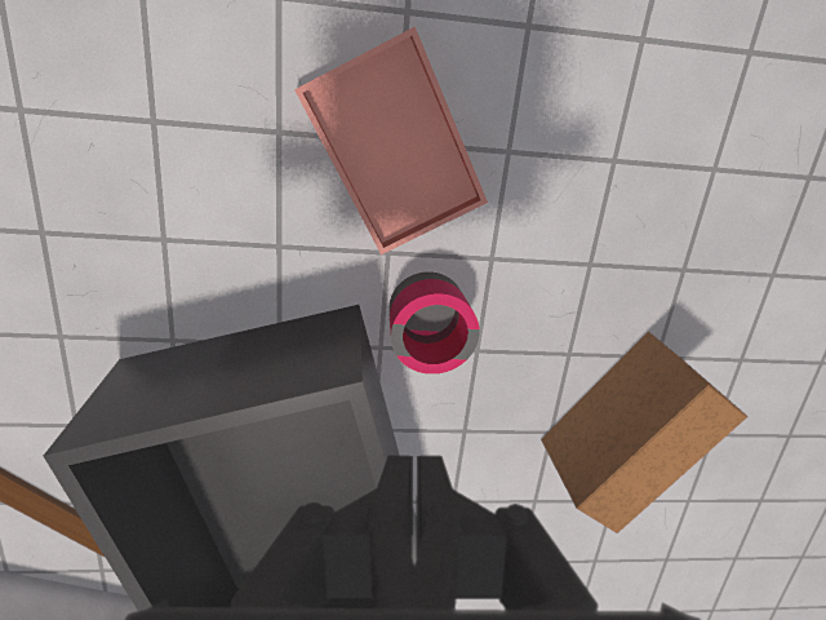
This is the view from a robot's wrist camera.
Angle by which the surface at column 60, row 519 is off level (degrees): 0
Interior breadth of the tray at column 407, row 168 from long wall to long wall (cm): 4.6
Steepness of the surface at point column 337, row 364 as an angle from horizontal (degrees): 90
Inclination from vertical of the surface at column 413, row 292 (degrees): 1
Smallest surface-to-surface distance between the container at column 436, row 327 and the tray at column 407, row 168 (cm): 1.8
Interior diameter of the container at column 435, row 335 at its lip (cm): 2.8
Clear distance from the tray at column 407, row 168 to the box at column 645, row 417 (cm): 11.2
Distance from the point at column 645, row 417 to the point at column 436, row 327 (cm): 10.3
